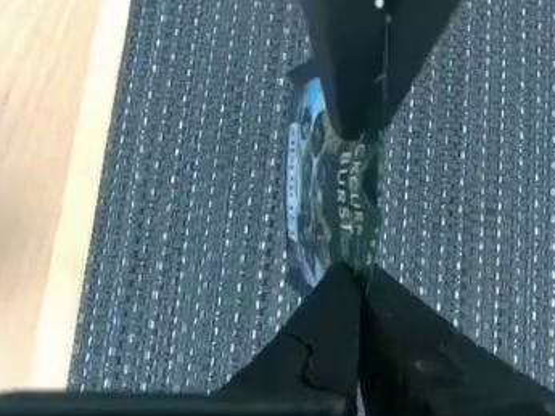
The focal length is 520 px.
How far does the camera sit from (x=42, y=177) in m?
0.198

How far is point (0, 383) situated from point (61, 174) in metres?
0.075

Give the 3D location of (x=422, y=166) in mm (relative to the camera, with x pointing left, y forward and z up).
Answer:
(-55, 197, 16)

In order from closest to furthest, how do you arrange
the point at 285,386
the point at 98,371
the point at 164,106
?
the point at 285,386 → the point at 98,371 → the point at 164,106

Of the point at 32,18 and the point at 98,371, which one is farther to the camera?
the point at 32,18

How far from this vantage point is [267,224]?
19.2cm

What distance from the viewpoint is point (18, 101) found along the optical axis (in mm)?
204

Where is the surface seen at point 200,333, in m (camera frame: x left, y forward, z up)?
(0.027, 0.184, -0.044)

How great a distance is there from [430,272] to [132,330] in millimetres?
108

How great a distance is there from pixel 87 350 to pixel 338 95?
13.5 centimetres

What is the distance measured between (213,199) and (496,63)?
12.4 centimetres

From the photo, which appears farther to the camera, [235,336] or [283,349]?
[235,336]

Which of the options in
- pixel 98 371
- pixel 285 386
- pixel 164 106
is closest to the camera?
pixel 285 386

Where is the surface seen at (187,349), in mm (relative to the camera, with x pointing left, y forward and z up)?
(31, 183, -49)

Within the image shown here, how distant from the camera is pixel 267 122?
200 mm

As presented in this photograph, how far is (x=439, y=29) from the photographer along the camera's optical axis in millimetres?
88

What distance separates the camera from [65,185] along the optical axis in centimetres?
19.7

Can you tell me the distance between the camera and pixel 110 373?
7.14 inches

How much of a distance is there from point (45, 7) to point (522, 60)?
19.0cm

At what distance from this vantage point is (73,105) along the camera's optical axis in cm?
20.3

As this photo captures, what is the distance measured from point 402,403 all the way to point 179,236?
13.3cm

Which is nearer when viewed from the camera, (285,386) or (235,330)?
(285,386)

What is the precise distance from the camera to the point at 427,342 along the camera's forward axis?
2.79 inches
